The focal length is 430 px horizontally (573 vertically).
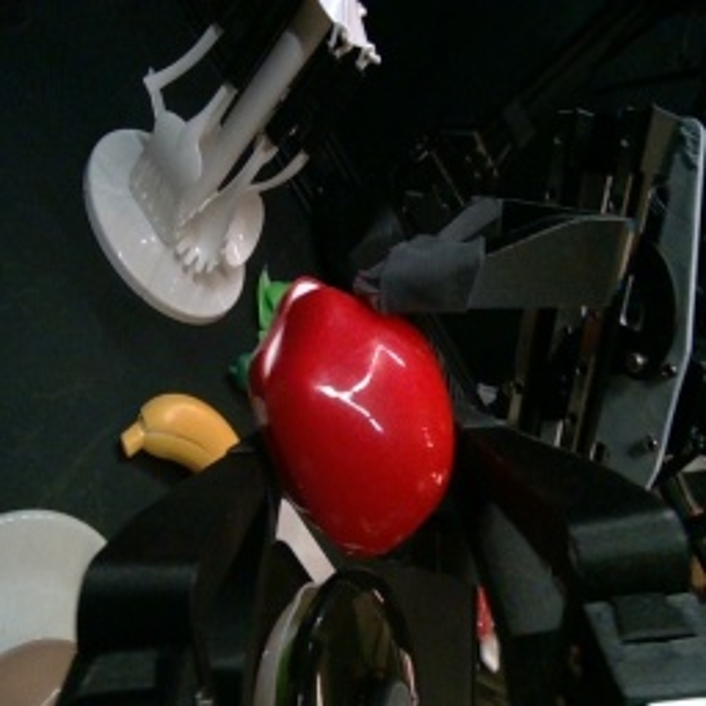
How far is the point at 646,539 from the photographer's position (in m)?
0.072

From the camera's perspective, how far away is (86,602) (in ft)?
0.226

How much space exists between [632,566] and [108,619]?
0.086 meters

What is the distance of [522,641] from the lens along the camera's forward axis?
10.0 centimetres

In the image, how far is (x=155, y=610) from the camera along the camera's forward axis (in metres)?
0.069

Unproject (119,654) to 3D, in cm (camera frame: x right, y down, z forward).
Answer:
(-3.8, 3.6, 6.9)

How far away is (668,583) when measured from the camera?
0.071 m

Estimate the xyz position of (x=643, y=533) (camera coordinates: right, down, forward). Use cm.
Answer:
(4.9, 2.3, 7.2)

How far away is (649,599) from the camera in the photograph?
0.234ft

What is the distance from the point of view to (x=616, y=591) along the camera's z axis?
71 mm

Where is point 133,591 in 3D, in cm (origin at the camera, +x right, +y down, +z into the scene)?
(-3.6, 2.9, 6.9)

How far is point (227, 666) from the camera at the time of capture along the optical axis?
98 millimetres

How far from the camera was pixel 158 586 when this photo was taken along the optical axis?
2.75 inches
